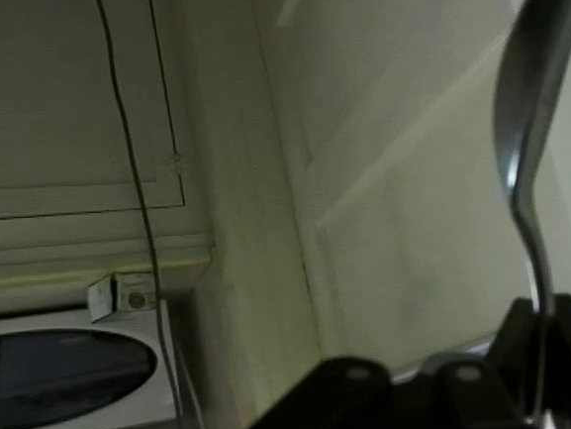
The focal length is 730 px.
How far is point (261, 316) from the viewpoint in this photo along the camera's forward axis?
1.246 m

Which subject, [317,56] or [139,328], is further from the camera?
[139,328]

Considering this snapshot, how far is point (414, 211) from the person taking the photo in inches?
35.35

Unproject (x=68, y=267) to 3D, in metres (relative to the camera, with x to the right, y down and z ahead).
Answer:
(-0.366, 0.093, 1.323)

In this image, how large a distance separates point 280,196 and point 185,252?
0.209 m

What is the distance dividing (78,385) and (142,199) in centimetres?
39.3

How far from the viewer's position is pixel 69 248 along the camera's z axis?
1331mm

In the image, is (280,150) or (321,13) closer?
(321,13)

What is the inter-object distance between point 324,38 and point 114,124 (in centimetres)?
47.6

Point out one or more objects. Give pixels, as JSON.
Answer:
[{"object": "spoon", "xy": [538, 64]}]

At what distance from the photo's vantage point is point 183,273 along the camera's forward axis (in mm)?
1438

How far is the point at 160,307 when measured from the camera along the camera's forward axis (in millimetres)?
1404

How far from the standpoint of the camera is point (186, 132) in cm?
143.8

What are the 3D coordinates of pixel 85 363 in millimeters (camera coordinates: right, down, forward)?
(-382, 291, 1475)

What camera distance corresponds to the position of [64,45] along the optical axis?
1427 millimetres

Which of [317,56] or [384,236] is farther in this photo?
[317,56]

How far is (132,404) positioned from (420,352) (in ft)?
2.492

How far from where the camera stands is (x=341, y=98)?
107.9 cm
